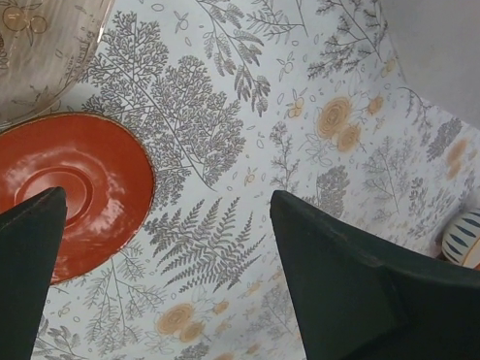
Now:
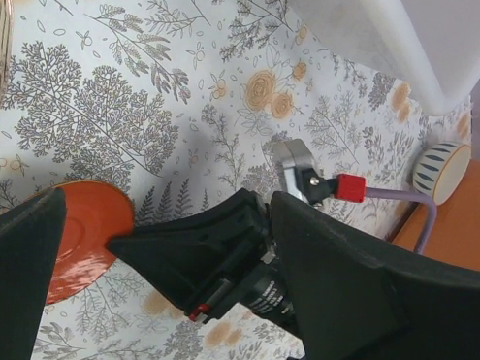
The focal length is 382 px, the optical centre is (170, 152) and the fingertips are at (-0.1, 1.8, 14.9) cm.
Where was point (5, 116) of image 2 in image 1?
[75, 90]
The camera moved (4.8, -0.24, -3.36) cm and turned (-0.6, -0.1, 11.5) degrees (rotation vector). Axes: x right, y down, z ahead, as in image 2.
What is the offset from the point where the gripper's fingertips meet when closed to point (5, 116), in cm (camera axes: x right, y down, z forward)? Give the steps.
In image 1: (75, 90)
Lens distortion: small
Corrected for the turn = (75, 90) rotated by (0.6, 0.1, -11.5) degrees = (65, 106)
Disparity in x = 65 − 5 = 60 px
Pixels from centre = 65 − 170 = -105 px
Depth = (focal length × move right − pixels from centre × move ahead) / disparity = (382 × 4.8 − (-105) × (-3.36)) / 60 = (1833.6 − 352.8) / 60 = 1480.8 / 60 = 24.7 cm
Right of the camera = (x − centre x) × depth / focal length = (5 − 170) × 24.7 / 382 = -10.7 cm
Down from the camera = (y − centre y) × depth / focal length = (116 − 152) × 24.7 / 382 = -2.3 cm
From the fingertips = (right, down, depth) − fingertips = (-10.7, -2.3, 24.7) − (-0.1, 1.8, 14.9) = (-10.6, -4.1, 9.8) cm
If I closed now, would that point be between the fingertips? no
